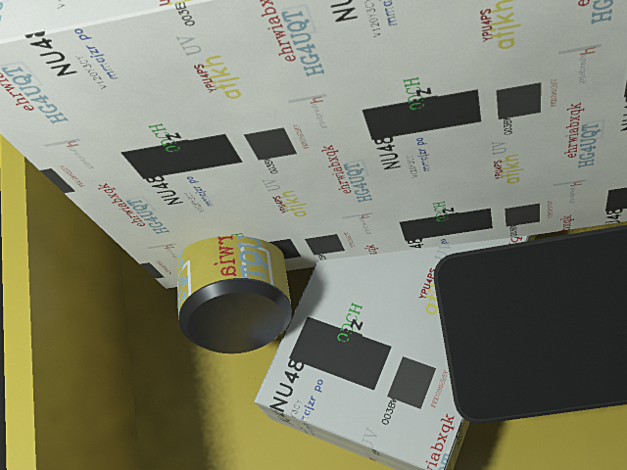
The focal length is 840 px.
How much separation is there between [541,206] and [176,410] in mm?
217

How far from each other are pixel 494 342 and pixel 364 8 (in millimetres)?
177

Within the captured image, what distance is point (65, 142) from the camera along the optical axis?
1.045 ft

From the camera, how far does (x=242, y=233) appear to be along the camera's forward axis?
0.395 metres

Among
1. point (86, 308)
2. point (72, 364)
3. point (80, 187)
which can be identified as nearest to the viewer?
point (80, 187)

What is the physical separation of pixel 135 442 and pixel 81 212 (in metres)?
0.124

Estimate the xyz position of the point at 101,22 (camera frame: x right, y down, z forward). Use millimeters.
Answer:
(-65, -66, 260)

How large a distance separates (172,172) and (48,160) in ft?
0.158

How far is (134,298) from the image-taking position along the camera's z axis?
0.481 meters

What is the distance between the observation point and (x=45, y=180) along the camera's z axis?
1.338 feet

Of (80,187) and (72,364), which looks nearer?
(80,187)

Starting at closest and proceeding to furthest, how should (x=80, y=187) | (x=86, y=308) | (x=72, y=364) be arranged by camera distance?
1. (x=80, y=187)
2. (x=72, y=364)
3. (x=86, y=308)

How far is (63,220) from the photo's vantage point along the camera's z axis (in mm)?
417

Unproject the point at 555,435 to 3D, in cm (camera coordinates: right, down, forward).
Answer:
(11.9, 9.8, 40.8)

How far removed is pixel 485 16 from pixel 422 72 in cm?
3.3

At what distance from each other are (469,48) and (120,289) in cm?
27.2

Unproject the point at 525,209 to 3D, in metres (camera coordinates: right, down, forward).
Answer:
(0.098, -0.012, 0.387)

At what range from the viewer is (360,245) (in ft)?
1.354

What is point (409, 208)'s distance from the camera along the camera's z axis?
1.247 feet

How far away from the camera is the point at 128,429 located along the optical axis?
0.436 metres

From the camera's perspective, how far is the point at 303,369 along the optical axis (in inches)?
15.90
